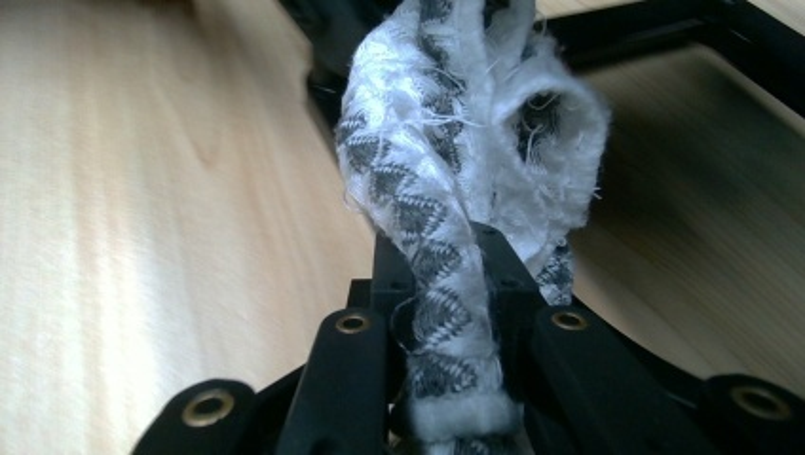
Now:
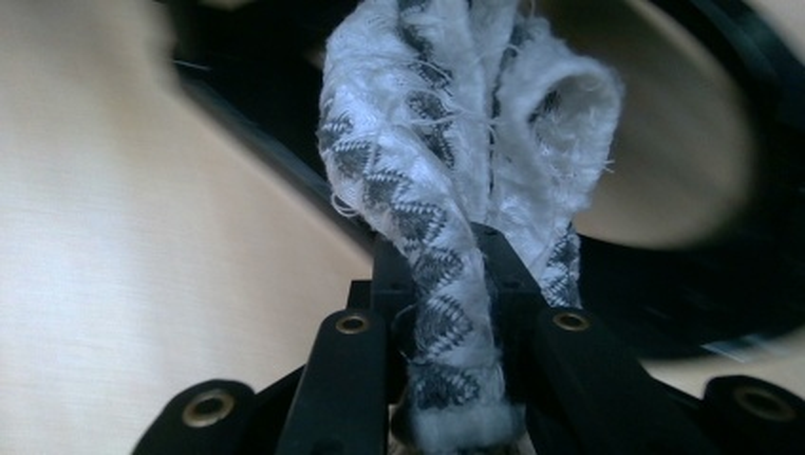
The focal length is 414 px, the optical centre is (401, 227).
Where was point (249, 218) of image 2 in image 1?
hidden
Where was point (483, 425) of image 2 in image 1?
moved
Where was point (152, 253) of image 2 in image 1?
[291, 342]
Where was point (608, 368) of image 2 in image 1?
on the gripper
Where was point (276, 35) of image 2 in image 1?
hidden
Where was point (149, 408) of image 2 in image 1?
out of view
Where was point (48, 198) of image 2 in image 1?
[196, 282]
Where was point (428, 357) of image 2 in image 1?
moved
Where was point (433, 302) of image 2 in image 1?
moved
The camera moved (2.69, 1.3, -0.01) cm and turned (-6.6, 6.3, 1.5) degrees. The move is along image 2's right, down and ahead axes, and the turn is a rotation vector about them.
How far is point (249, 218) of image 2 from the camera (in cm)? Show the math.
Match in image 1: hidden, so can't triangulate
Depth: about 12.7 cm
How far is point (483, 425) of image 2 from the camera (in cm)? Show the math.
Match in image 1: it moved, so can't triangulate
Depth: about 6.8 cm
